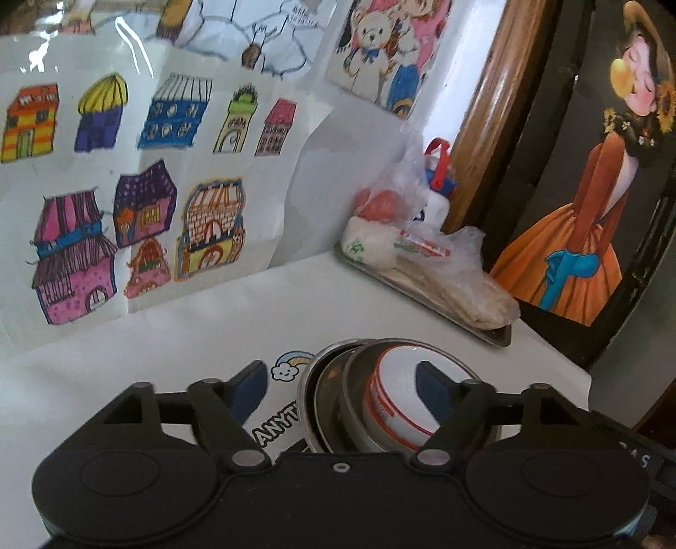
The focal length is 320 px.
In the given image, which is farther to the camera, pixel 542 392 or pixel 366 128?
pixel 366 128

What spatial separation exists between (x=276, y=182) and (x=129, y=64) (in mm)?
211

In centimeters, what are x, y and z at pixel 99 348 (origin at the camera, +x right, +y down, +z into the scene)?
(-19.7, 4.7, 20.1)

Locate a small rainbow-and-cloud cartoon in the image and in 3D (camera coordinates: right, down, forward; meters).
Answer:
(292, 365), at (-0.043, 0.066, 0.273)

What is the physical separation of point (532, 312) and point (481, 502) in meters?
1.063

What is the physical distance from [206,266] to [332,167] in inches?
8.27

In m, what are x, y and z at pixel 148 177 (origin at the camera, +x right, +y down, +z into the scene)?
(-0.148, -0.087, 0.199)

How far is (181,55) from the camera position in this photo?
15.8cm

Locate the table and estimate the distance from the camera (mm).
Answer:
[168, 338], 243 mm

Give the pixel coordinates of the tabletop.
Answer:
(190, 330)

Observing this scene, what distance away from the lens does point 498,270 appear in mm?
833

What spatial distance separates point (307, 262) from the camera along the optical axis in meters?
0.438

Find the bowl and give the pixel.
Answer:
(405,392)

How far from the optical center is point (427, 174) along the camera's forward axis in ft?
1.596

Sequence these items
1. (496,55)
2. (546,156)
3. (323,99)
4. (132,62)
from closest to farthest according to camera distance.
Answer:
(132,62), (323,99), (496,55), (546,156)

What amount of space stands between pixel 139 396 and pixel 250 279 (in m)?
0.286

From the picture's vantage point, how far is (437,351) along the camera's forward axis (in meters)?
0.243

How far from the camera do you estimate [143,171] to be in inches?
7.57

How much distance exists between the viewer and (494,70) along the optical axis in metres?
0.433

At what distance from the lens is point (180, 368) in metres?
0.224

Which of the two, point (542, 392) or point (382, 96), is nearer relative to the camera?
point (542, 392)
